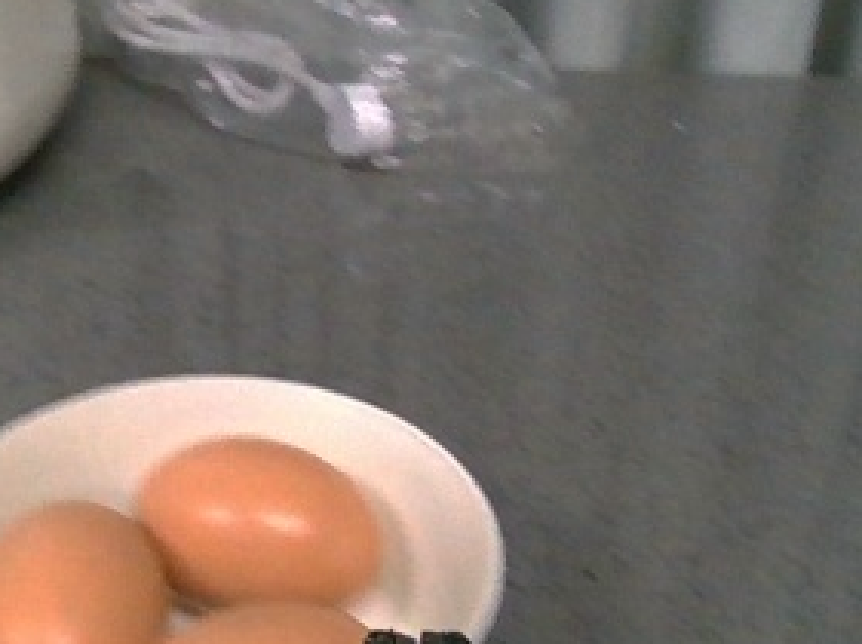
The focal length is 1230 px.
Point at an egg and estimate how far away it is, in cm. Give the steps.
Position in the image: (256, 522)
Edge pixels: (142, 523), (372, 517)
Size in the image = sqrt((372 - 142)^2 + (523 - 517)^2) = 230 px
Physical size ≈ 5.0 cm
Distance from the camera = focal length * physical size / size in the image = 1230 * 5.0 / 230 = 26.7 cm
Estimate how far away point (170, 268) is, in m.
0.456
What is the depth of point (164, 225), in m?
0.488
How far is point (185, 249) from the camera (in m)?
0.469
